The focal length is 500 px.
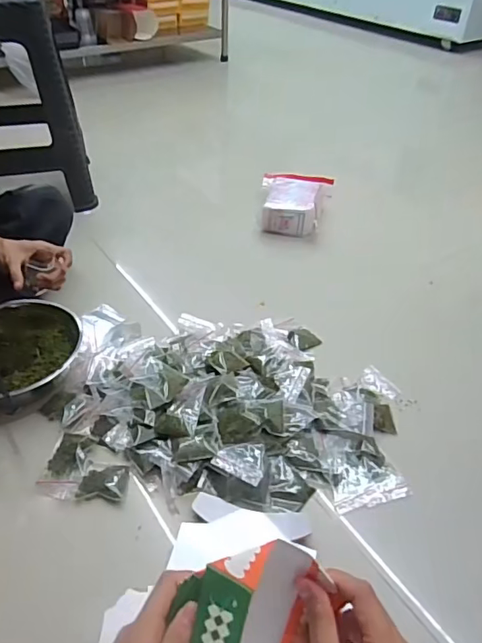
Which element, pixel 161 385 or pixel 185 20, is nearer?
pixel 161 385

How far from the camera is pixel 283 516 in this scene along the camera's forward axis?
26.00 inches

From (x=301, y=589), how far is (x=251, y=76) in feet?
8.39

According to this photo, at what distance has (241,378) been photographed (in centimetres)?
80.7

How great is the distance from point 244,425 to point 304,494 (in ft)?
0.42

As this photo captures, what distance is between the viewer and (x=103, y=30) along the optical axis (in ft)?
7.33

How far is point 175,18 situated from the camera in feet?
7.95

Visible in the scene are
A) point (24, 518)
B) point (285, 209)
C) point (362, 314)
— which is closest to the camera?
point (24, 518)

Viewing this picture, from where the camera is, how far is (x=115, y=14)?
85.94 inches

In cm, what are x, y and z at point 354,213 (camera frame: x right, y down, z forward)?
(53.3, -50.7, 236.1)

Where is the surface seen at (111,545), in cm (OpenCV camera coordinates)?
(-16.9, 29.4, 64.9)

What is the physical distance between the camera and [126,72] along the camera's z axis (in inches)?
97.32

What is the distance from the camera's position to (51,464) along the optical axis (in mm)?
728

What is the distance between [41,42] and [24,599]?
109.1cm

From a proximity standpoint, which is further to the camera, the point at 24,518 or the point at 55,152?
the point at 55,152

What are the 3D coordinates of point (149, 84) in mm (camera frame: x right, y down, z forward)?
(-463, -1196, 2537)

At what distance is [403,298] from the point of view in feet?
7.97

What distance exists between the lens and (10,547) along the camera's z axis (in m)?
0.64

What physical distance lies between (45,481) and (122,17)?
2191 millimetres

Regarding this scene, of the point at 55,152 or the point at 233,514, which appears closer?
the point at 233,514

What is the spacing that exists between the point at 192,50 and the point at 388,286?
1516mm

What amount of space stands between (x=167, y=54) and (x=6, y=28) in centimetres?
162.8

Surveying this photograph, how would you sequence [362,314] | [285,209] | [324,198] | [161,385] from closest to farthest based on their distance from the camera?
[161,385] → [285,209] → [324,198] → [362,314]
